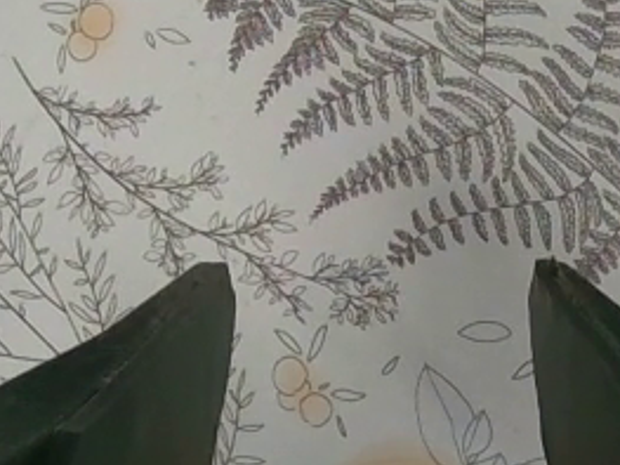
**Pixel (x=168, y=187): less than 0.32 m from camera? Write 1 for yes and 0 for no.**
1

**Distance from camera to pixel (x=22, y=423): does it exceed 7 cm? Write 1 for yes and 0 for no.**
1

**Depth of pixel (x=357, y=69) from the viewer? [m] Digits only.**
0.230

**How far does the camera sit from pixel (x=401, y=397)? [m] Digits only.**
0.228

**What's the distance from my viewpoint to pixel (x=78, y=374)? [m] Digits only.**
0.099

